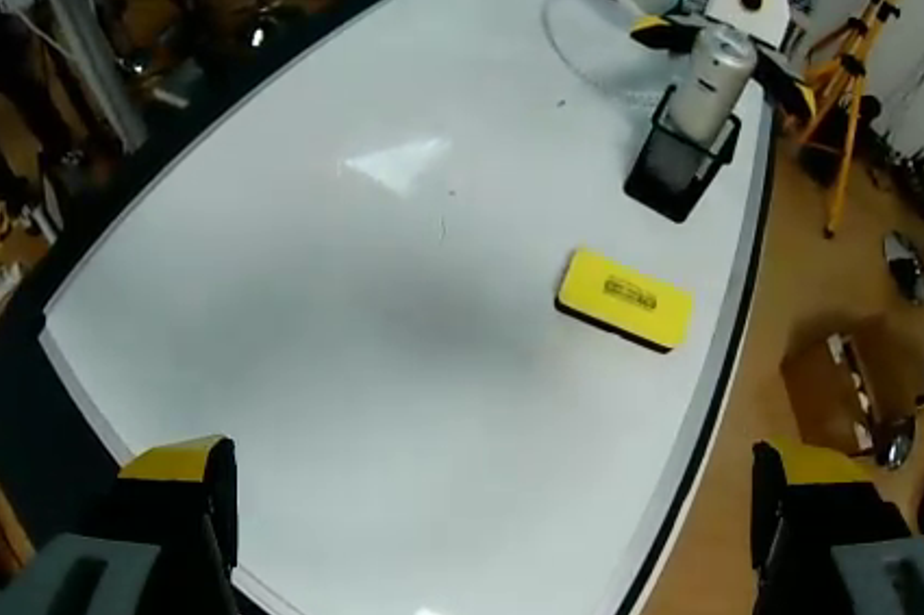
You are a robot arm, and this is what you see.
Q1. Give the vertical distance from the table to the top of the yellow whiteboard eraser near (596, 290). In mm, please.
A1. 26

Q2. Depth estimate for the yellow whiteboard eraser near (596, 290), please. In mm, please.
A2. 358

